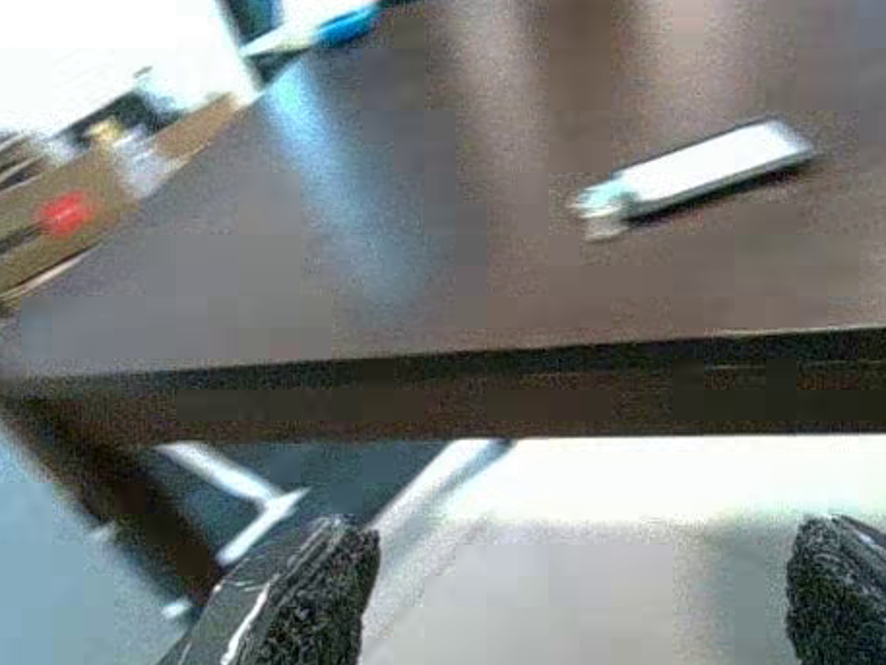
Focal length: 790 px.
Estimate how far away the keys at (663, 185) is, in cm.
37.5
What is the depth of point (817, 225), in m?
0.323
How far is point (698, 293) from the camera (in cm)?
31.9
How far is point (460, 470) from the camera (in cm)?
136.2
